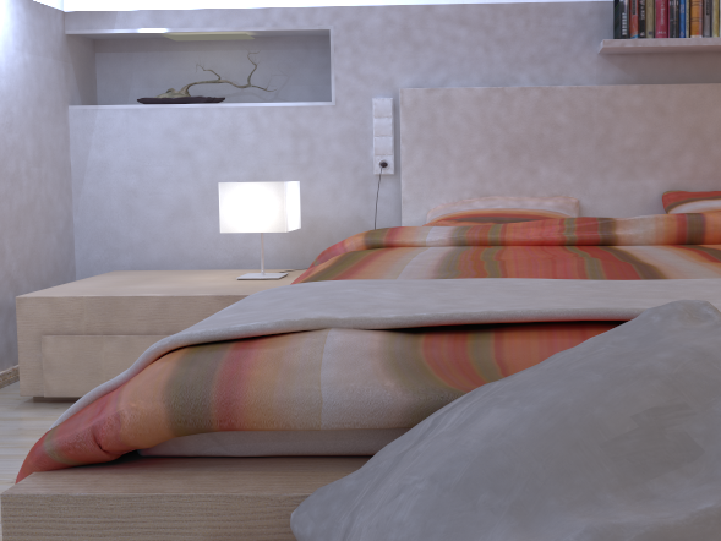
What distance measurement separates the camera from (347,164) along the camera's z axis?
415 centimetres

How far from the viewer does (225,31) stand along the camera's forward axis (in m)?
4.17

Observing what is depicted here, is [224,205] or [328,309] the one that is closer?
[328,309]

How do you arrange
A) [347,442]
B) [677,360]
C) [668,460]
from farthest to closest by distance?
[347,442] → [677,360] → [668,460]

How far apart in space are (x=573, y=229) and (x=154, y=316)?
4.20 ft

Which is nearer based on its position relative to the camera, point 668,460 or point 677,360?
point 668,460

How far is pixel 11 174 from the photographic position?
12.4ft

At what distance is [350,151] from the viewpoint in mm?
4143

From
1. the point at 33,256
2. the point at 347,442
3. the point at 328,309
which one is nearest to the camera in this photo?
the point at 347,442

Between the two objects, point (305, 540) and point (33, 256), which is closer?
point (305, 540)

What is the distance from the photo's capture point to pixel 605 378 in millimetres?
1029

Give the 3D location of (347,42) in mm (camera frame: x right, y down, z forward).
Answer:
(-49, -860, 4110)

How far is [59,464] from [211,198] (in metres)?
3.01

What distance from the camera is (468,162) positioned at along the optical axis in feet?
13.1

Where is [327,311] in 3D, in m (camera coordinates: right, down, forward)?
(-0.04, 0.05, 1.37)

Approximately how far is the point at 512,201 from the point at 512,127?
273 millimetres

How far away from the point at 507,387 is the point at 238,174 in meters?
3.20

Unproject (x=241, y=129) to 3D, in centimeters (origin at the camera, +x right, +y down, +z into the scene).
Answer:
(-45, -54, 419)

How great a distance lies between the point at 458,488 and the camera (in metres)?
0.96

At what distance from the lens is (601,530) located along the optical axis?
2.75ft

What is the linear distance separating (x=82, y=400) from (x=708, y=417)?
2.59 feet

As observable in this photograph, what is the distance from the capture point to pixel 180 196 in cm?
425

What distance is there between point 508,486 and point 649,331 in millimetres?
311
